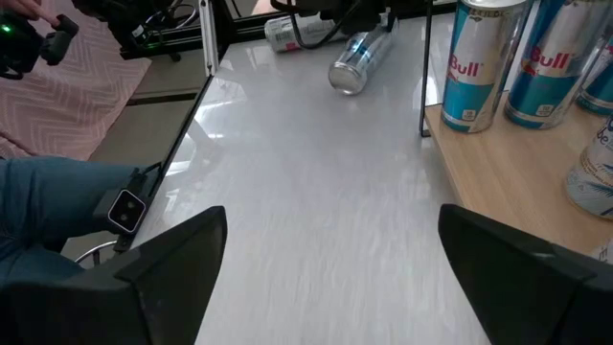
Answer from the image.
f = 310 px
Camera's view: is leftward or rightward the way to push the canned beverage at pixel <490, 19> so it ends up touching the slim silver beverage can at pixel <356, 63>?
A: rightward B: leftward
B
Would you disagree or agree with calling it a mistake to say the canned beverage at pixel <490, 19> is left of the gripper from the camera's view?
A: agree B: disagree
A
